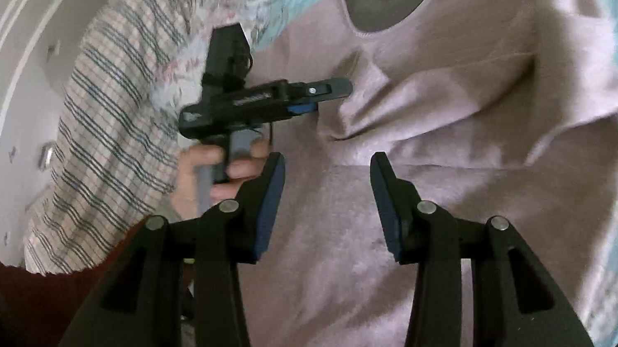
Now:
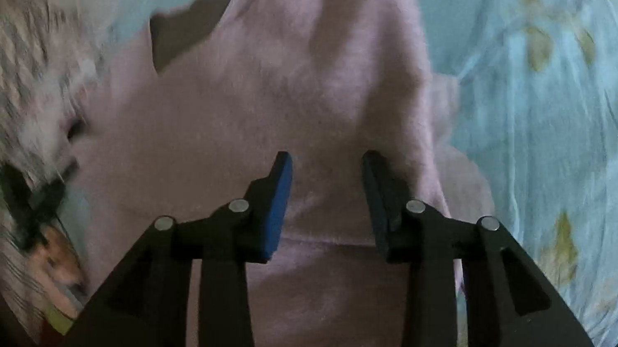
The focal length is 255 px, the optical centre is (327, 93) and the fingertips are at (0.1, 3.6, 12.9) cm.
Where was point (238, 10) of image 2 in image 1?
out of view
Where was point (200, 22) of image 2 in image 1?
out of view
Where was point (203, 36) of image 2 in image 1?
[416, 4]
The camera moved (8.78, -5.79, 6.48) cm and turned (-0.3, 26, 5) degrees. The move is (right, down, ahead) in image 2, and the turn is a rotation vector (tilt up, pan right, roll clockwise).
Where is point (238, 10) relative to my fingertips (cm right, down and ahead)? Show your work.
In image 1: out of view, so can't triangulate
Depth by eye ≈ 21.7 cm
Right of the camera ≈ -8.3 cm
Down from the camera ≈ -7.7 cm
Offset = (right, down, depth) - fingertips = (-8.3, -7.7, 21.7) - (0.1, 3.6, 12.9) = (-8.4, -11.3, 8.8) cm
Between the fingers? no
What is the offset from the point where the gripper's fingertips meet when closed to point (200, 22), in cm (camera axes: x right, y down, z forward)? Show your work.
In image 1: out of view, so can't triangulate
Depth by eye ≈ 24.3 cm
Right of the camera ≈ -13.7 cm
Down from the camera ≈ -7.7 cm
Offset = (right, down, depth) - fingertips = (-13.7, -7.7, 24.3) - (0.1, 3.6, 12.9) = (-13.8, -11.3, 11.4) cm
Between the fingers? no
